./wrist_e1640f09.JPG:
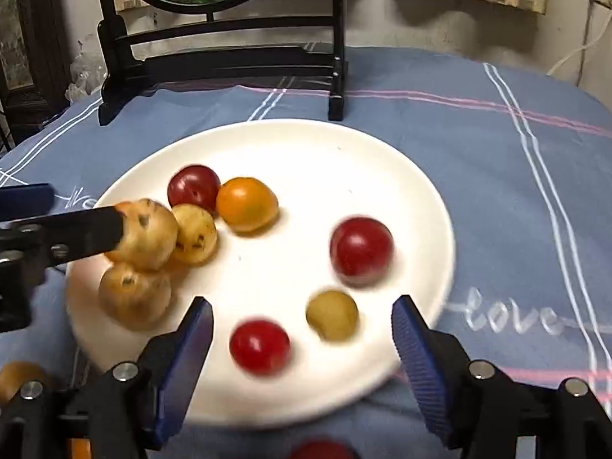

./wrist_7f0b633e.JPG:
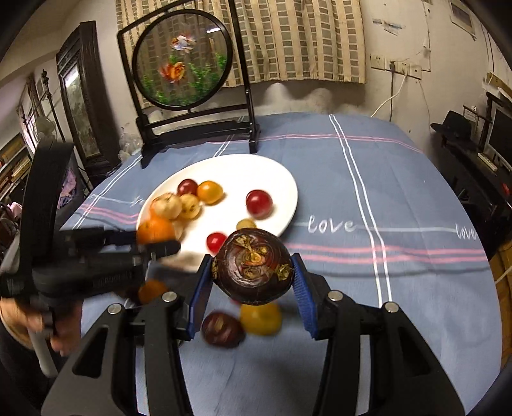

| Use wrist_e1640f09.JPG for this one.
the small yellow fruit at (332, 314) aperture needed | 0.03 meters |
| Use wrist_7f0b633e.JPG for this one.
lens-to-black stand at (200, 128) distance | 0.51 meters |
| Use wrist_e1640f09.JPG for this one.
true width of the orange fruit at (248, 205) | 0.04 meters |
